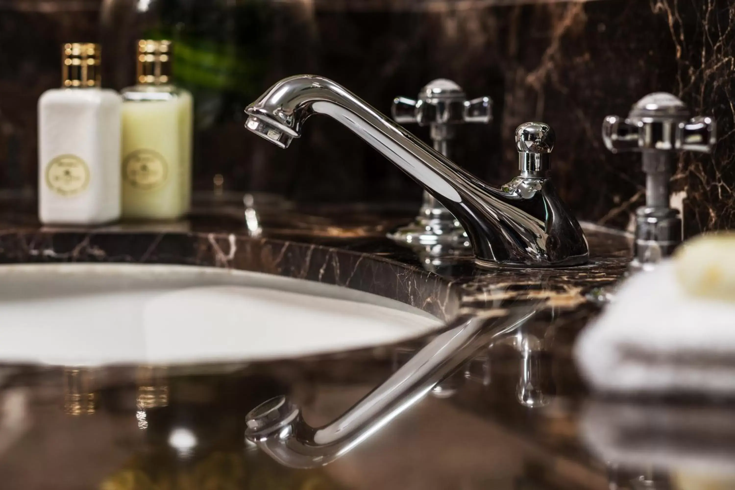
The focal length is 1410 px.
Which is closer to the camera if you compare the chrome faucet handle near (658, 149) and the gold bottle cap near (81, 65)? chrome faucet handle
Determine the distance from the gold bottle cap near (81, 65) to the yellow lotion bottle near (155, 140). Use cm. Round it. Leave out the unit. 8
What's the z-distance of the yellow lotion bottle near (155, 140) from the camera? Use cm. Round it. Leave out the unit. 102
Need the farther of the white toiletry bottle near (79, 144) and pixel (157, 389) from the camera. white toiletry bottle near (79, 144)
Pixel (727, 199): more than 200 cm from the lens or not? Nope.
Depth comparison between pixel (463, 36) and pixel (251, 388): which is farther? pixel (463, 36)
